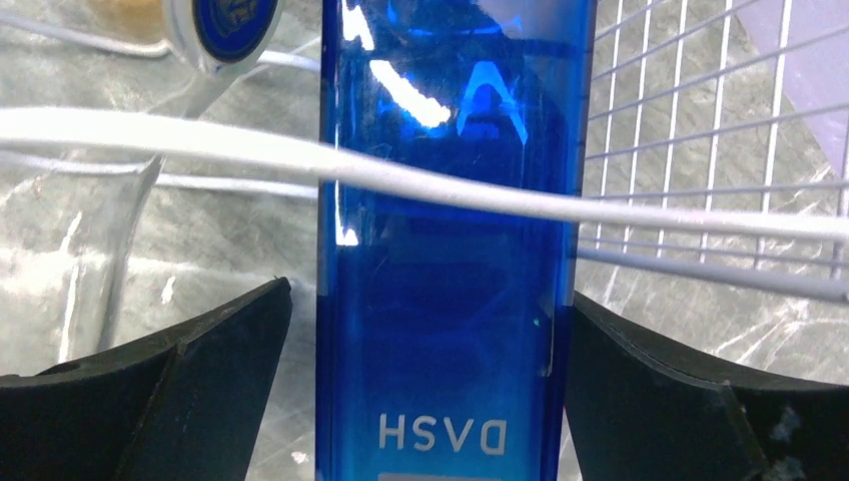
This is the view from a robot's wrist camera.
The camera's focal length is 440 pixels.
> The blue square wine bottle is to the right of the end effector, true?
yep
